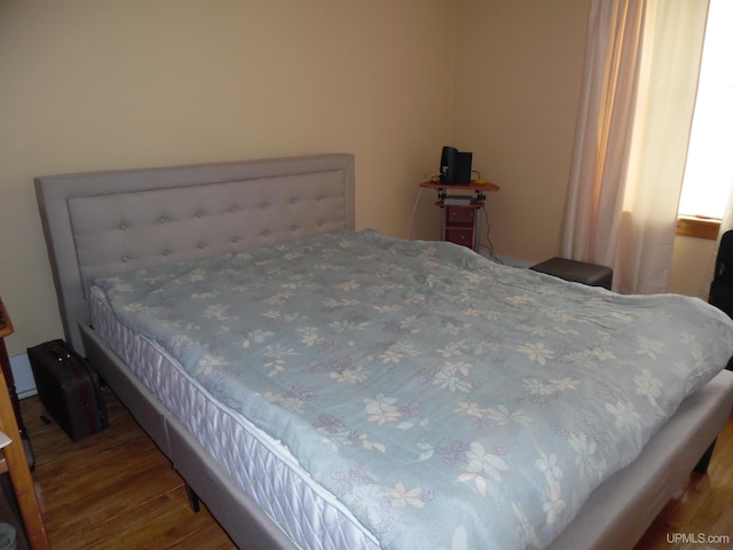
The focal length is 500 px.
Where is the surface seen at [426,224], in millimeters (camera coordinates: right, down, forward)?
(506, -429, 4199)

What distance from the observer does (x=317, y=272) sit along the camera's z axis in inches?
97.6

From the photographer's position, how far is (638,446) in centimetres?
137

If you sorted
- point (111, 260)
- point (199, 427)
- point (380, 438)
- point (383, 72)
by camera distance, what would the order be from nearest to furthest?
point (380, 438) → point (199, 427) → point (111, 260) → point (383, 72)

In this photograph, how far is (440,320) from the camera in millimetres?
1898

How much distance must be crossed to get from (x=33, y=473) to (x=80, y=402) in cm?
30

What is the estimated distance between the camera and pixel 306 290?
2219mm

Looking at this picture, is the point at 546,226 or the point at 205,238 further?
the point at 546,226

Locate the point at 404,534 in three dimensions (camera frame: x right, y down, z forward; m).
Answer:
(0.07, 0.50, 0.96)

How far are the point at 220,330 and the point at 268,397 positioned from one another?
51cm

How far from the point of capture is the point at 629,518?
4.43ft

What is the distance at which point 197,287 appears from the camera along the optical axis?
7.30ft

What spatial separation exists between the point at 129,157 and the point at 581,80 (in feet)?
9.18

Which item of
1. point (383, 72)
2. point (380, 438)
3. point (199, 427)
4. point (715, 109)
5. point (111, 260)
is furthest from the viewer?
point (383, 72)

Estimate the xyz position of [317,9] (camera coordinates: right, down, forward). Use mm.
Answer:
(-295, -1609, 3027)

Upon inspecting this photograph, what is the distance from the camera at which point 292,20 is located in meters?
2.94

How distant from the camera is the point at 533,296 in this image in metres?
2.15

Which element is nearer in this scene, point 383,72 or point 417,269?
point 417,269

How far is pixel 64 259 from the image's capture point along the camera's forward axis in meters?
2.27

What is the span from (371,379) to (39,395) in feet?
6.03

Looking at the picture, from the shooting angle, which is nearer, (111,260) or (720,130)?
(111,260)

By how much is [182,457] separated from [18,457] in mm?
527

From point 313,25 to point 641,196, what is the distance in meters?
2.30
